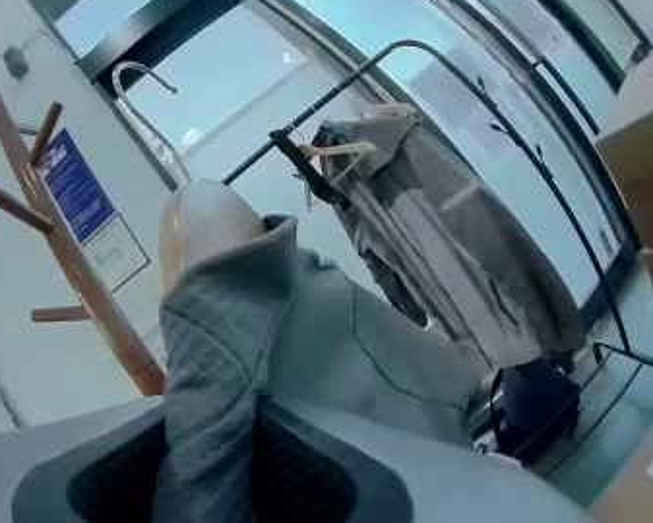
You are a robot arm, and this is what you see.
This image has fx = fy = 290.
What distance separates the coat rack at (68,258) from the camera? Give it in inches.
8.8 in

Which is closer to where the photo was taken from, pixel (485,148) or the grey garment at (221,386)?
the grey garment at (221,386)

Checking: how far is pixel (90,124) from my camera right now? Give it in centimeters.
74.1 cm

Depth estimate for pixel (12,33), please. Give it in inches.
25.6 in

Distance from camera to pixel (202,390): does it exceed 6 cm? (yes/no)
yes

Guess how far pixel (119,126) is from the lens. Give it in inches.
33.3 in

